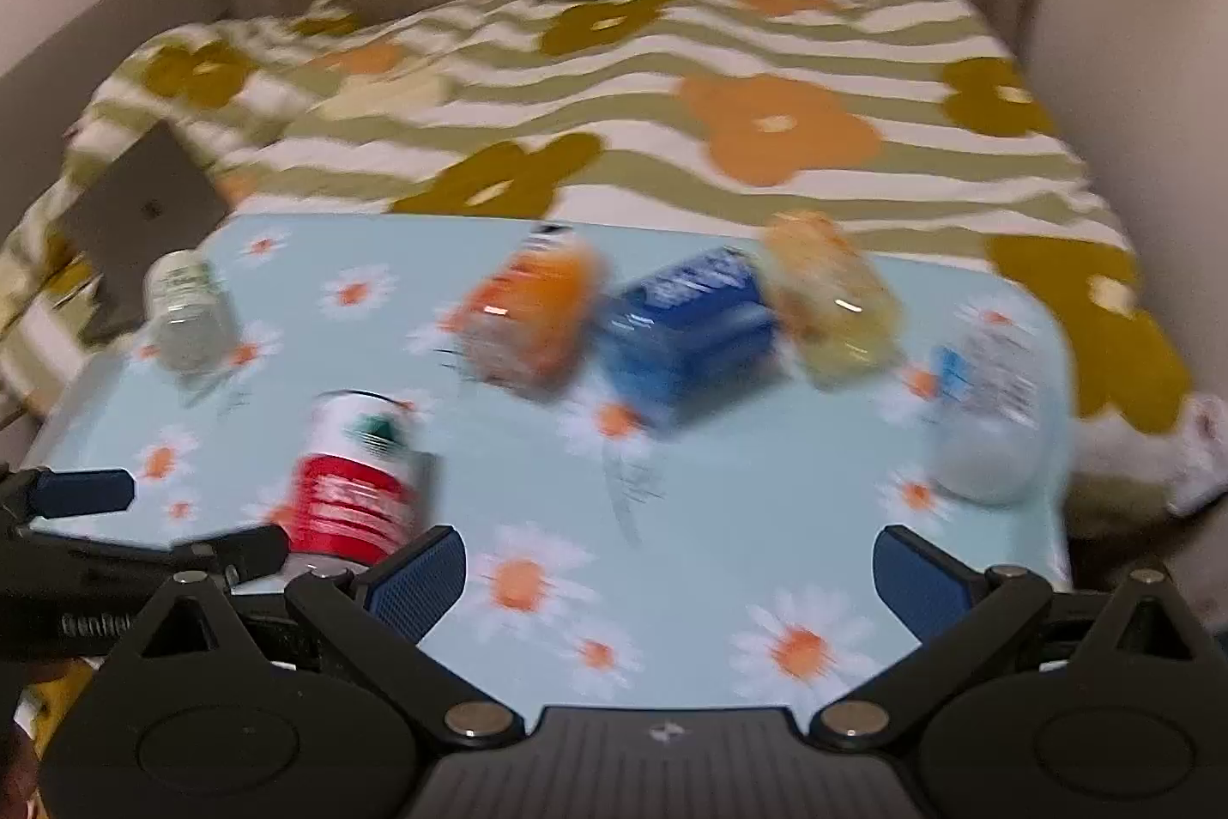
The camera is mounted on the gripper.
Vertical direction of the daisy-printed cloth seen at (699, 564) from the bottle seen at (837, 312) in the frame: down
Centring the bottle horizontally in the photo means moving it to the left.
